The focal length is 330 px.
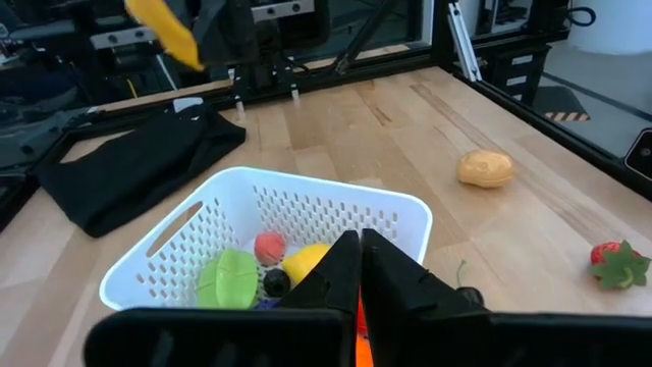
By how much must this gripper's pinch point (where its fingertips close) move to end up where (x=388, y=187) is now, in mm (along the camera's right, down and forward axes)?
(60, -19, 278)

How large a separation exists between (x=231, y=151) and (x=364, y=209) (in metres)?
0.308

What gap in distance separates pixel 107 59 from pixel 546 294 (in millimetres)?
392

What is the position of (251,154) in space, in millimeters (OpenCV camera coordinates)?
(-115, -48, 487)

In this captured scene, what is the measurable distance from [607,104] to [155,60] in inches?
110.15

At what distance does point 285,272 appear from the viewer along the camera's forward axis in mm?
267

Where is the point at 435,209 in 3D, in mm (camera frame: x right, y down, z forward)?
(112, 24, 348)

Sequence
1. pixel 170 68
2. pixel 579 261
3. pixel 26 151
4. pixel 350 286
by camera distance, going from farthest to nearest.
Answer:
1. pixel 26 151
2. pixel 170 68
3. pixel 579 261
4. pixel 350 286

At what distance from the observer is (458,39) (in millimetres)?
600

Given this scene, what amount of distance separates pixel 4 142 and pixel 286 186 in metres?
3.514

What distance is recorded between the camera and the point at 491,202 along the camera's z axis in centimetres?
34.6

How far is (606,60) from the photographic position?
2727 mm

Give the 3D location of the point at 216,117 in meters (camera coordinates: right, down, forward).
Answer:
(-0.194, -0.119, 0.566)

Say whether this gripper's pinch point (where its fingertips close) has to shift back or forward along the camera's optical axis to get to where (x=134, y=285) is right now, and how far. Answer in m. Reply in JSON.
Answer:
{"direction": "forward", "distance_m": 0.126}

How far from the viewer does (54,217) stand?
1.381ft

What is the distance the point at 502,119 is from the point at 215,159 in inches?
16.54

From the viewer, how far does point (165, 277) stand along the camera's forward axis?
256 millimetres

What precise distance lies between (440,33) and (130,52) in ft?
1.853

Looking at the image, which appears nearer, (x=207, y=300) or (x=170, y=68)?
(x=207, y=300)

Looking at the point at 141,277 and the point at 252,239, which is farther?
the point at 252,239

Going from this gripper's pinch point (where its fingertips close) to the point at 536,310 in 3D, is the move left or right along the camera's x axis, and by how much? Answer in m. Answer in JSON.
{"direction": "right", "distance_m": 0.147}

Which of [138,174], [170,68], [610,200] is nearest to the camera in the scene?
[610,200]

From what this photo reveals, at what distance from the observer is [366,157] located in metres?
0.441

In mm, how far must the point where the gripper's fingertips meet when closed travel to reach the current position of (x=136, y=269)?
201

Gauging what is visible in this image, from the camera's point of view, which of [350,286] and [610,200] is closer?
[350,286]

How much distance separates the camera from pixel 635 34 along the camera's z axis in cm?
261.7

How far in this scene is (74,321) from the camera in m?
0.293
